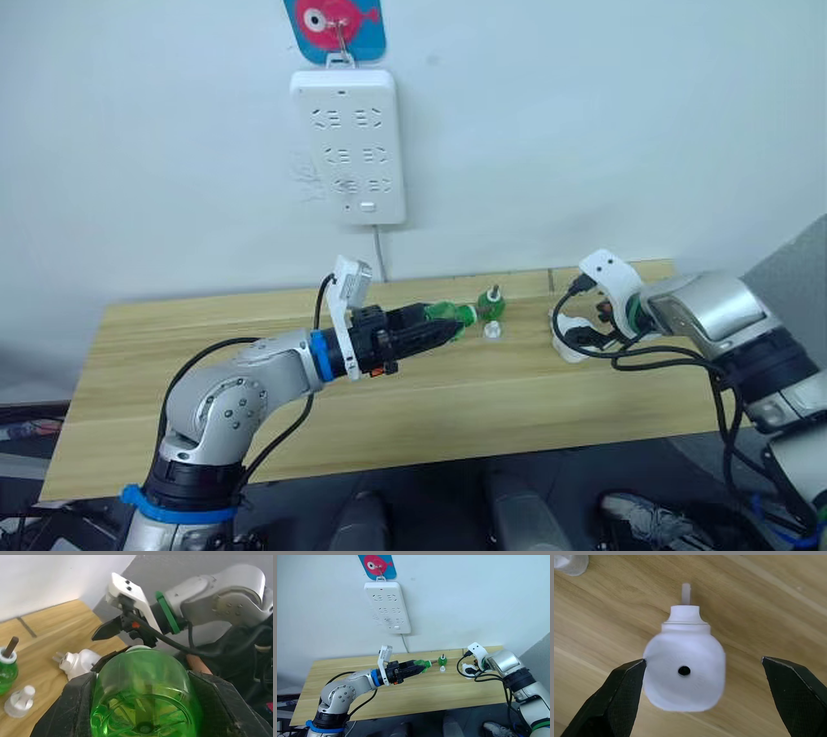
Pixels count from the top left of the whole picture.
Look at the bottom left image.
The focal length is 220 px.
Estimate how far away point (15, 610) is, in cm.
34.4
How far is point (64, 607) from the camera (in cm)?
48.1
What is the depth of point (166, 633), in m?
0.308
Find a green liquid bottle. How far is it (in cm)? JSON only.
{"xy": [141, 696], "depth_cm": 7.7}
